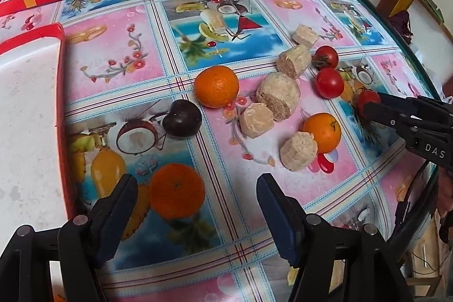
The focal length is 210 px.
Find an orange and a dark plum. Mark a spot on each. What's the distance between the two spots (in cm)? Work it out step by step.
Orange: at (177, 190), depth ≈ 11.9 cm
Dark plum: at (182, 122), depth ≈ 14.9 cm
Difference across the image ≈ 3.9 cm
Depth difference = 14.9 - 11.9 = 3.0 cm
Straight-line distance = sqrt(difference across the image^2 + depth difference^2) = sqrt(3.9^2 + 3.0^2) = 4.9 cm
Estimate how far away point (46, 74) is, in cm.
18.2
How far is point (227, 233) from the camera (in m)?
0.133
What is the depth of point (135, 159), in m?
0.155
